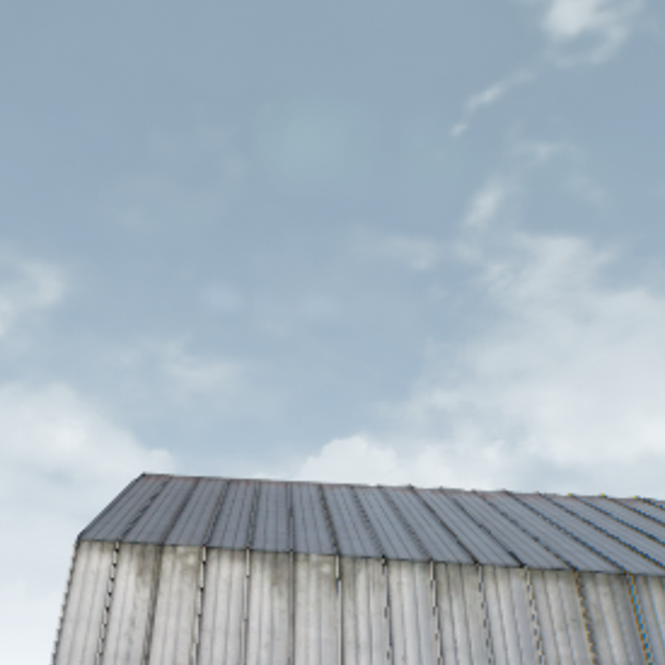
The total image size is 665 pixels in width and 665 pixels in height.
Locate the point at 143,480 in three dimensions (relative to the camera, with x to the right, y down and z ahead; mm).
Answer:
(-9227, 7317, 35758)

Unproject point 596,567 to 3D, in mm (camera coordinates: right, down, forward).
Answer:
(7919, 7646, 26272)

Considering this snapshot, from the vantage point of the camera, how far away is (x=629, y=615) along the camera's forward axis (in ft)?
81.7

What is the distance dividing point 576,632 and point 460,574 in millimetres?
3509

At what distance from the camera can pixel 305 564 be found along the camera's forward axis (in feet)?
81.4

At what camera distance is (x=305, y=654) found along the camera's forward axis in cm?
2291

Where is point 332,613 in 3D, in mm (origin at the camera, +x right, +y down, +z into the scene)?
(-181, 8839, 23853)

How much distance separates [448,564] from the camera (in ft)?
83.2

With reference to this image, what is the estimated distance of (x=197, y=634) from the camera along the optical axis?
2276 centimetres

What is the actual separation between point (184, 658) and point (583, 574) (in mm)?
12604

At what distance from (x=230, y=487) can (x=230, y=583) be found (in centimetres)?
1144

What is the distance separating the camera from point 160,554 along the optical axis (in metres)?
24.5

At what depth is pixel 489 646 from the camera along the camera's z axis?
23.6 meters

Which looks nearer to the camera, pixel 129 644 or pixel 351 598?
pixel 129 644

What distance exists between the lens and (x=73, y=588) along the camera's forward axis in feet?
76.6

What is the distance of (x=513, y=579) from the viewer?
25280 mm

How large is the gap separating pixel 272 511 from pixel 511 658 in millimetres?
10798

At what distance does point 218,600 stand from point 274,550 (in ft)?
8.36

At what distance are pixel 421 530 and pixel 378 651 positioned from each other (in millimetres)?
6822
